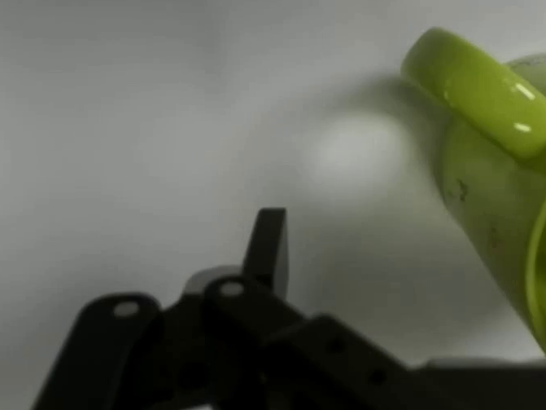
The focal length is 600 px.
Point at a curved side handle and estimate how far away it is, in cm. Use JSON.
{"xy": [488, 96], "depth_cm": 15.1}
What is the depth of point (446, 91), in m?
0.156
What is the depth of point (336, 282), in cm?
24.7
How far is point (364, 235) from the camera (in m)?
0.242
